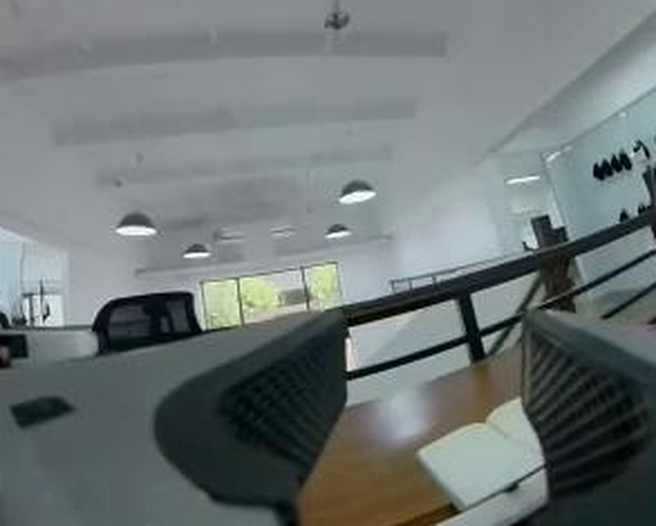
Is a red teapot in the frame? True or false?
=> false
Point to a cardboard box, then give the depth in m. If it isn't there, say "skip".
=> skip
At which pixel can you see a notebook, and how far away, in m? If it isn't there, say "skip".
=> [482, 457], 0.54 m
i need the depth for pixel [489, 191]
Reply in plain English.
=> Along the camera's viewing axis, pixel [489, 191] is 3.84 m out.
